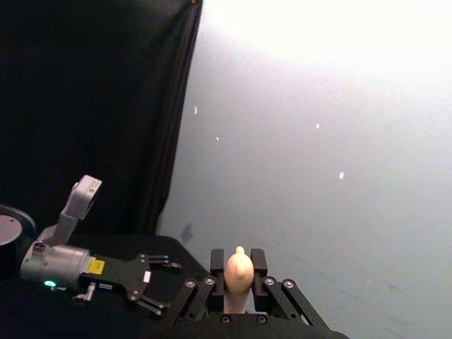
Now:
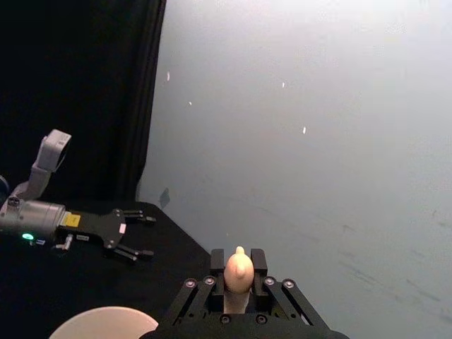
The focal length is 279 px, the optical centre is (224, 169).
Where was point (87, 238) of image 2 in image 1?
[110, 287]
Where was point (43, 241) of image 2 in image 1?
[64, 288]
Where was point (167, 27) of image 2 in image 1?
[196, 63]
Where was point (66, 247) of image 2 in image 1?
[88, 298]
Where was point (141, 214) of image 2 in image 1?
[166, 259]
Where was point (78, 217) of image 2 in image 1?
[102, 263]
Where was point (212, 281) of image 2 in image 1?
on the gripper
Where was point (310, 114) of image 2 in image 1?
[347, 159]
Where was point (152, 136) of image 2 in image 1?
[176, 169]
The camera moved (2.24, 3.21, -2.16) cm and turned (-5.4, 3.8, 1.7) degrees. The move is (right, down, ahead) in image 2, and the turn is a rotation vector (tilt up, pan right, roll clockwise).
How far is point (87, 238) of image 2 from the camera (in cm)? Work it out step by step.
Match in image 1: (110, 287)
Lens distortion: small
With the camera's turn undone = (110, 287) rotated by (5.4, -3.8, -1.7) degrees = (95, 264)
Disparity in y = 264 − 238 = 26 px
Pixels from centre = 264 − 169 = 95 px
Depth = (focal length × move down − pixels from centre × move ahead) ÷ disparity = (279 × 3.21 − 95 × (-2.16)) ÷ 26 = (895.59 − (-205.2)) ÷ 26 = 1100.79 ÷ 26 = 42.3 cm
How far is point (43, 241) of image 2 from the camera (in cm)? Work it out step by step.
Match in image 1: (64, 288)
Lens distortion: small
With the camera's turn undone = (64, 288) rotated by (5.4, -3.8, -1.7) degrees = (48, 267)
Disparity in y = 267 − 241 = 26 px
Pixels from centre = 267 − 169 = 98 px
Depth = (focal length × move down − pixels from centre × move ahead) ÷ disparity = (279 × 3.21 − 98 × (-2.16)) ÷ 26 = (895.59 − (-211.68)) ÷ 26 = 1107.27 ÷ 26 = 42.6 cm
